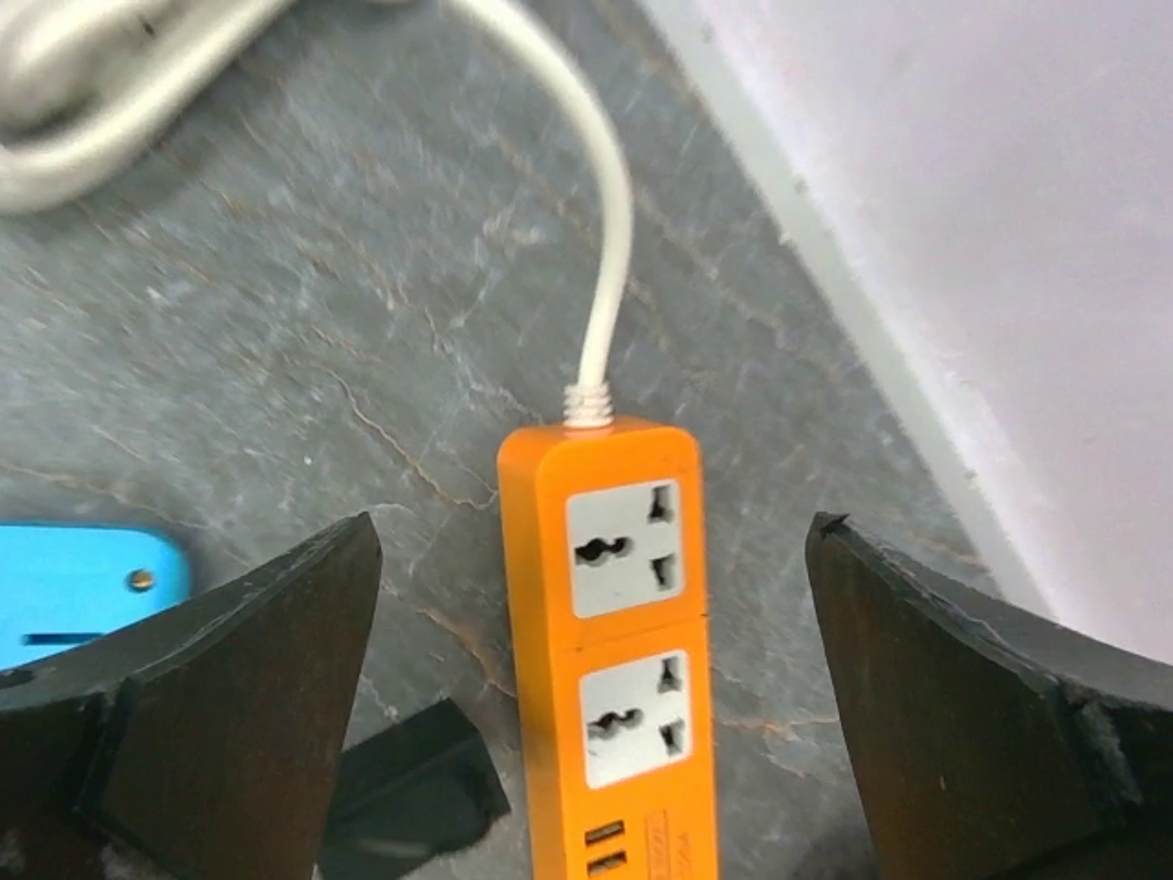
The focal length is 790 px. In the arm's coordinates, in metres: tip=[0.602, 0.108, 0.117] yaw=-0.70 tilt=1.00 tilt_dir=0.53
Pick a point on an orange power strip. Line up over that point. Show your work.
Orange power strip: at (607, 736)
Going straight down, the gripper lands at: (445, 507)
Offset right in the picture ~ 0.035 m
Offset up in the picture ~ -0.062 m
Picture right, in the arm's axes = (cos(yaw), sin(yaw)) = (cos(-0.70), sin(-0.70)) = (0.765, -0.644)
Picture up, in the arm's axes = (-sin(yaw), cos(yaw)) = (0.644, 0.765)
Move = offset right * picture right + offset up * picture up = 0.035 * (0.765, -0.644) + (-0.062) * (0.644, 0.765) = (-0.013, -0.070) m
New position = tip + move = (0.602, 0.108) + (-0.013, -0.070) = (0.589, 0.038) m
Length of the move = sqrt((-0.013)**2 + (-0.070)**2) = 0.071 m
Lined up already (within 0.02 m)? 0.071 >= 0.02, so no
